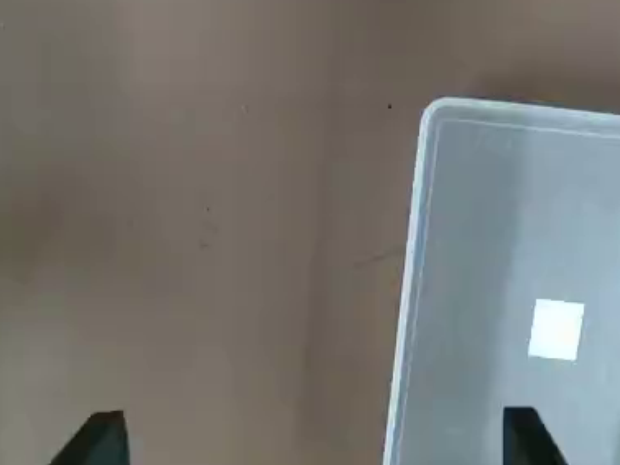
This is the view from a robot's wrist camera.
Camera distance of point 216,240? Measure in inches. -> 19.2 inches
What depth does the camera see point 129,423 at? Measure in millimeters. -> 533 millimeters
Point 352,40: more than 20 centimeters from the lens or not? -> yes
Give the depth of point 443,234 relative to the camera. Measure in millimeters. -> 461 millimeters
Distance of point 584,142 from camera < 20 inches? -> yes
